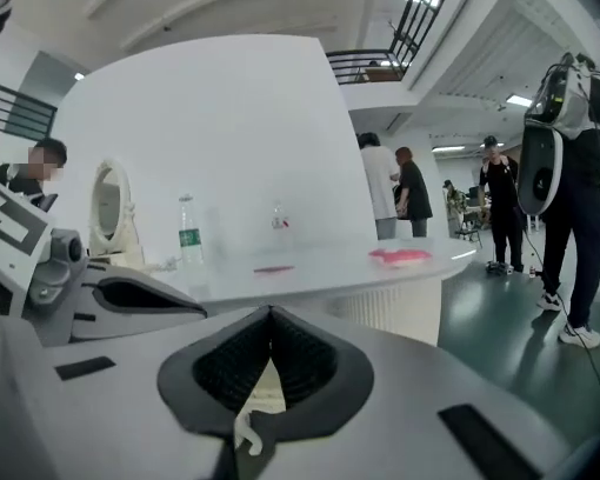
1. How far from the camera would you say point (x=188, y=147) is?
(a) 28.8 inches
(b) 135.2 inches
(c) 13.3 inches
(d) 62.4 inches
a
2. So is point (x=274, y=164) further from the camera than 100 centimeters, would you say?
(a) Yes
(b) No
b
